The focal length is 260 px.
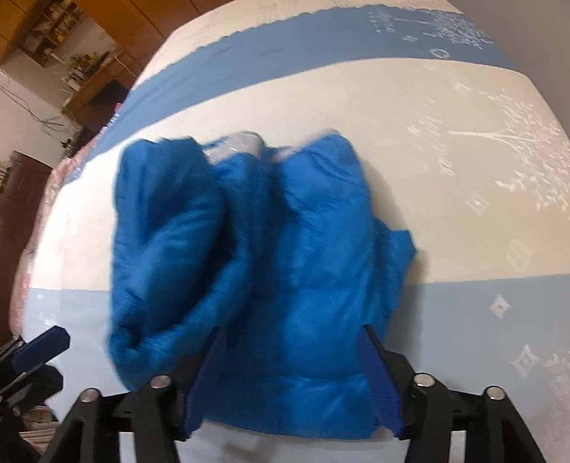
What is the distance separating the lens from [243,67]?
1.373 ft

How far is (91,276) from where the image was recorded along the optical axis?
1.388ft

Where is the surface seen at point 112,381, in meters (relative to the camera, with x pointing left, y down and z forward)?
(0.288, 0.233, 0.313)

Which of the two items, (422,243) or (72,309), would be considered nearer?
(422,243)

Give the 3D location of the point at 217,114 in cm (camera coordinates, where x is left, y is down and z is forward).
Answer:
(10.7, -18.7, 38.2)

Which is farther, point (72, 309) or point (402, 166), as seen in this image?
point (72, 309)

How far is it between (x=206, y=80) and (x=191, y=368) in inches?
20.58

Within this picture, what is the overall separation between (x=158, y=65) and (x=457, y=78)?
2.617 feet

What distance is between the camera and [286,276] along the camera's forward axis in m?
0.192

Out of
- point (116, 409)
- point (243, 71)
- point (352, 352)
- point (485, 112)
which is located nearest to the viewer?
point (116, 409)

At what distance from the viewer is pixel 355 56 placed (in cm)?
33.4

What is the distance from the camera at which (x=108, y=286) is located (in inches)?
15.21

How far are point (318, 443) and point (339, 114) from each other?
0.349 meters

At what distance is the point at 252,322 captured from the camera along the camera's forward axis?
18.7 centimetres

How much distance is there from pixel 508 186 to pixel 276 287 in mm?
248

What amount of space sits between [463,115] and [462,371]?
275 millimetres

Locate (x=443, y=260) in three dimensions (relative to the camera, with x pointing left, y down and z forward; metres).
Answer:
(-0.136, 0.022, 0.197)

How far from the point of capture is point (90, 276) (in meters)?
0.424

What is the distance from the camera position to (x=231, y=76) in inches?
16.45

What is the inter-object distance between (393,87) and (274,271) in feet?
0.908

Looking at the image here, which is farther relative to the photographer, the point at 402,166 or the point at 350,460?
the point at 402,166

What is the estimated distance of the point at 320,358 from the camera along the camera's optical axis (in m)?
0.158

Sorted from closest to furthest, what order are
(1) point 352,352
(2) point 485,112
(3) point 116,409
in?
(3) point 116,409 < (1) point 352,352 < (2) point 485,112
